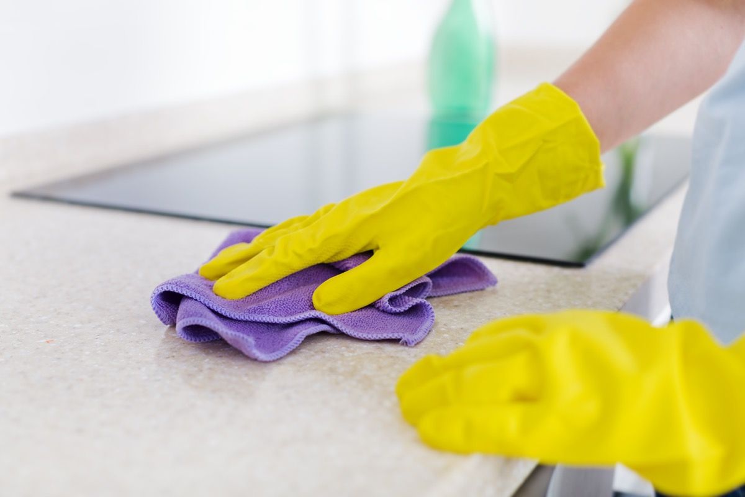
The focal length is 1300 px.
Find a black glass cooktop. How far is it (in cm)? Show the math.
Location: (358, 165)
Edges: (19, 191), (681, 181)
Apparent span = √((681 − 19)² + (191 − 181)²) = 662 px
Actual span ≈ 62.9 cm
Distance = focal length × actual span / apparent span = 1300 × 62.9 / 662 = 123.5 cm
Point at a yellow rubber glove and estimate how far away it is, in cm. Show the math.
Location: (429, 205)
Edges: (220, 295), (593, 134)
Apparent span = √((593 − 220)² + (295 − 134)²) = 406 px
Actual span ≈ 27.1 cm
Distance = focal length × actual span / apparent span = 1300 × 27.1 / 406 = 86.8 cm
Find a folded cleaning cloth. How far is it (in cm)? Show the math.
Location: (297, 312)
Edges: (159, 315), (496, 279)
Apparent span = √((496 − 159)² + (315 − 279)²) = 339 px
Actual span ≈ 21.2 cm
Distance = focal length × actual span / apparent span = 1300 × 21.2 / 339 = 81.3 cm
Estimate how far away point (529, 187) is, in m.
0.92
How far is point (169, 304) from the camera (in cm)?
81.7
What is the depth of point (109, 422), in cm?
70.9
